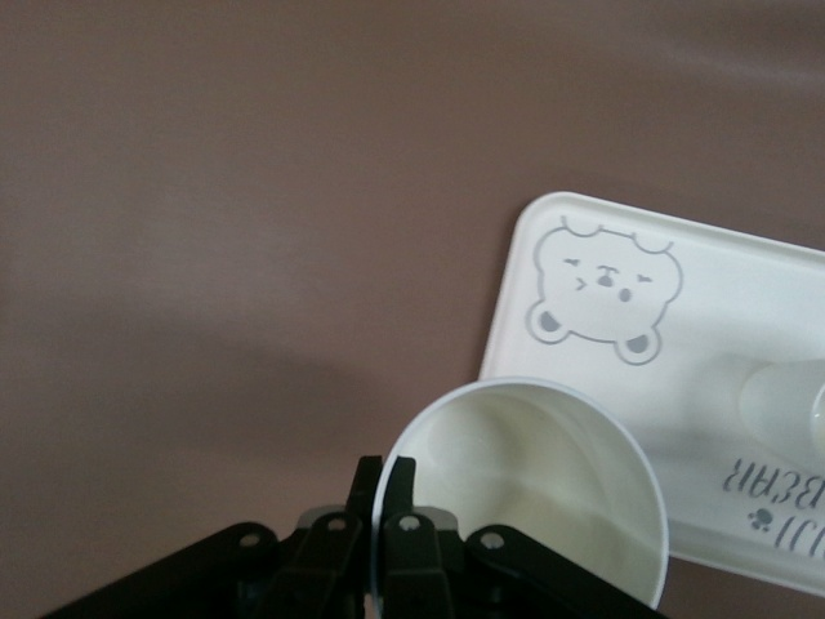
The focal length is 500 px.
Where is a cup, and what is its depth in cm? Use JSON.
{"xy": [525, 454], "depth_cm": 19.8}
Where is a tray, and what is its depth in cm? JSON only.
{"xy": [651, 312], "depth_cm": 34.5}
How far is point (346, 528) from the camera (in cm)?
11.7
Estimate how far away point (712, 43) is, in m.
0.355
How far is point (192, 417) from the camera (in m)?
0.358
